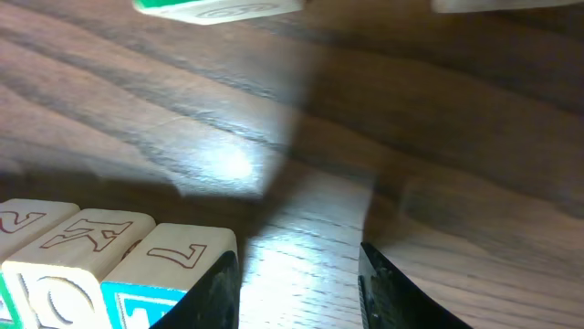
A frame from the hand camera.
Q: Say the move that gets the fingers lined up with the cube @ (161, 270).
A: left 0.036 metres, up 0.009 metres
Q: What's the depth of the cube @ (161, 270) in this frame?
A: 0.084 metres
